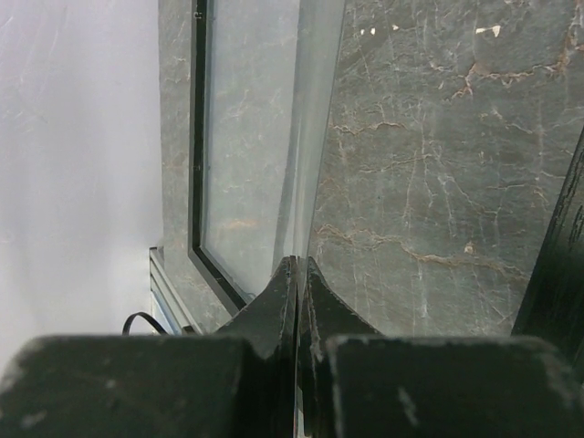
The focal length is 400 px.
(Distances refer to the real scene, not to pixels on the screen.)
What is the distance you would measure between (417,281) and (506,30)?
0.320 ft

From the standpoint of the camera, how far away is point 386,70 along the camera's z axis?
0.555 feet

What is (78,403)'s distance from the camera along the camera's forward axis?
0.031 metres

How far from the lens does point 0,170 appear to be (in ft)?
1.693

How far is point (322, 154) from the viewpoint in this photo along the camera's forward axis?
8.55 inches

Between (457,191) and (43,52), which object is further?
(43,52)

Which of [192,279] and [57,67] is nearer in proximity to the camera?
[192,279]

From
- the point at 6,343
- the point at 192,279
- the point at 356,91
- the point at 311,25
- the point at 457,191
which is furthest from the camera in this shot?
the point at 6,343

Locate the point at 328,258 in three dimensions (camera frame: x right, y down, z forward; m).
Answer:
(0.021, 0.022, 0.220)

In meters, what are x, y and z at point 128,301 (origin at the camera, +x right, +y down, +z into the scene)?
(-0.271, 0.137, 0.660)

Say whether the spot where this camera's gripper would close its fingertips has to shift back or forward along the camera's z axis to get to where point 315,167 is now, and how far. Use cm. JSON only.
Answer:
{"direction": "forward", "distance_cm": 8.2}

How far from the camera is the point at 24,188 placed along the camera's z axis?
1.755 ft

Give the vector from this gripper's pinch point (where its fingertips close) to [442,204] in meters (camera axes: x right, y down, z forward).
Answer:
(0.056, -0.023, 0.002)

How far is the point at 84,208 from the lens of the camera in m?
0.580

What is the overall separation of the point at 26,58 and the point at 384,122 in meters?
0.513

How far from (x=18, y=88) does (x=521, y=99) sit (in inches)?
22.59

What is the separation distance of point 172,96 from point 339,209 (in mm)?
325

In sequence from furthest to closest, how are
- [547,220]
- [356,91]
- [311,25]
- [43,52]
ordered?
[43,52] → [311,25] → [356,91] → [547,220]

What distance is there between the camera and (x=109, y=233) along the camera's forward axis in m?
0.609

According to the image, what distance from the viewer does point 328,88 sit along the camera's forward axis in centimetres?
21.0

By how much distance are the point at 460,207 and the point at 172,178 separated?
0.405m

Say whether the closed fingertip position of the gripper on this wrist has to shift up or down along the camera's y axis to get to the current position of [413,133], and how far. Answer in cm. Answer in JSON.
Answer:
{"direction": "up", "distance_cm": 5.2}

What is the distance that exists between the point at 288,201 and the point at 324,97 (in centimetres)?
7.3

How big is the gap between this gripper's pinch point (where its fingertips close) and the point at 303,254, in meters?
0.103

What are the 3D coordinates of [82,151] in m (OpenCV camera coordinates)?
(-0.291, -0.094, 0.556)

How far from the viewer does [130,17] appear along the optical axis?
532mm

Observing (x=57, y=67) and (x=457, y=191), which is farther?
(x=57, y=67)
